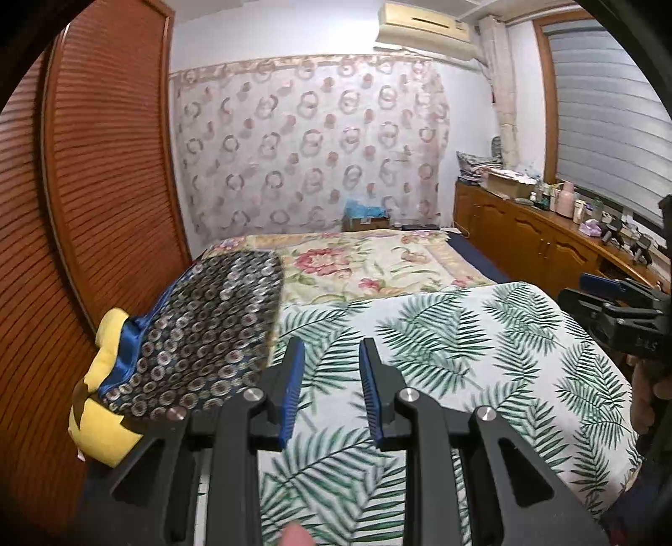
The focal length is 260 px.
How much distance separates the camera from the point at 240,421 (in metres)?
0.062

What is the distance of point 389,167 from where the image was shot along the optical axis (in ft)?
6.345

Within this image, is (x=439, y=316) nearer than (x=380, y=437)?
No

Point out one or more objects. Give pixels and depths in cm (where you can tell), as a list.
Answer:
- yellow plush toy (99, 403)
- floral blanket (378, 269): 113.4 cm

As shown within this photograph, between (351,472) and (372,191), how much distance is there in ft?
6.728

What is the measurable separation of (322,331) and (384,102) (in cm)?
203.6

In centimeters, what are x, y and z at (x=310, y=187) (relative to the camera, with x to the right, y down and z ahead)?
(-18.1, -73.4, 195.5)

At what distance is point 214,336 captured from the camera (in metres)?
0.265

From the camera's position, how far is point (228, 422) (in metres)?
0.061

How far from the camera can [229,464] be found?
1.86 inches

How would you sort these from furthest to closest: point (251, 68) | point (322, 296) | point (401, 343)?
point (251, 68) → point (322, 296) → point (401, 343)

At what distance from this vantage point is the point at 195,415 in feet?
0.219

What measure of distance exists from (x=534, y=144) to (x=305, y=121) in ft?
6.124

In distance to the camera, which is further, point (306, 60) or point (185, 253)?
point (306, 60)

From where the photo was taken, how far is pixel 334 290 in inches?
38.39

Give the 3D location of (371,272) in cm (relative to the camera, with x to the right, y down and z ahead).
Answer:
(16.5, -3.0, 110.8)

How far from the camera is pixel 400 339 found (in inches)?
14.13

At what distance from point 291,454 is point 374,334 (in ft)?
0.691
